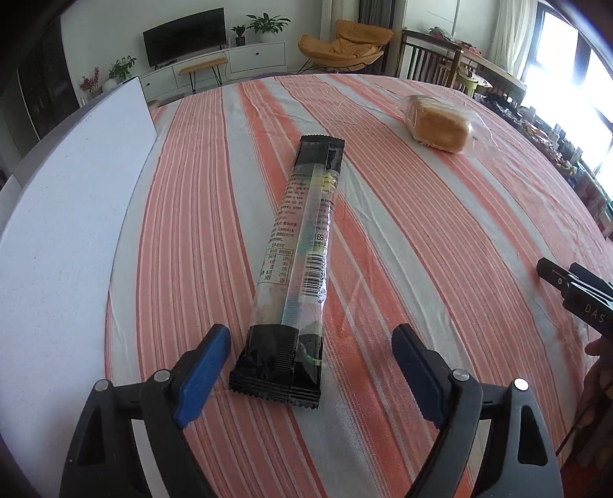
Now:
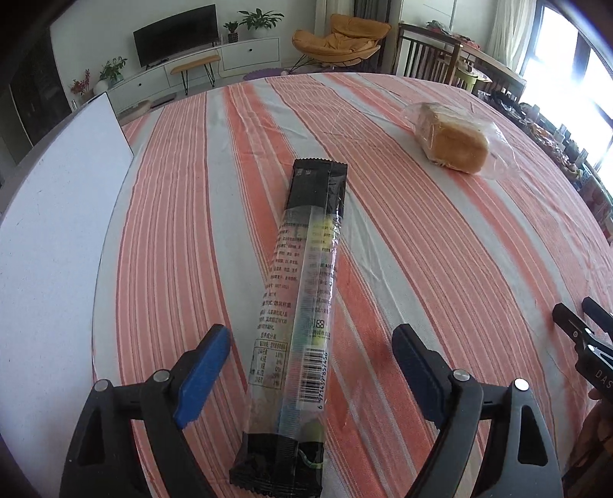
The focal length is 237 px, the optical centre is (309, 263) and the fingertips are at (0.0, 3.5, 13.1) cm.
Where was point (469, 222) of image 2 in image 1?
[452, 189]
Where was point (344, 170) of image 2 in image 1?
[342, 144]
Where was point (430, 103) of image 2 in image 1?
[418, 95]
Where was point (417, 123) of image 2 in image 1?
[405, 112]
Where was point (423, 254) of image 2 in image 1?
[412, 211]
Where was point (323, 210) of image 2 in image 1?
[323, 166]
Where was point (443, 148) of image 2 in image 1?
[428, 130]
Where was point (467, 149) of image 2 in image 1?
[450, 131]
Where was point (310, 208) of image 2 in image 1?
[313, 165]
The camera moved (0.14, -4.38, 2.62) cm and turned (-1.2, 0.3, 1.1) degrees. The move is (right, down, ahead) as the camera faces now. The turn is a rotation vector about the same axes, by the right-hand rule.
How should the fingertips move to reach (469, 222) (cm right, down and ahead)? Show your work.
In image 1: (452, 189)
Lens distortion: too large to triangulate
Depth by eye ≈ 16.2 cm
Right of the camera ≈ 13.3 cm
Down from the camera ≈ -3.4 cm
From the fingertips = (right, down, depth) − fingertips = (13.3, -3.4, 16.2) − (0.0, 3.5, 13.1) = (13.3, -6.9, 3.1) cm
Between the fingers? no
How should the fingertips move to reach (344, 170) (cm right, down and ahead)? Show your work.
In image 1: (342, 144)
Lens distortion: too large to triangulate
Depth by eye ≈ 17.2 cm
Right of the camera ≈ 2.7 cm
Down from the camera ≈ -7.2 cm
From the fingertips = (right, down, depth) − fingertips = (2.7, -7.2, 17.2) − (0.0, 3.5, 13.1) = (2.7, -10.7, 4.1) cm
Between the fingers? no
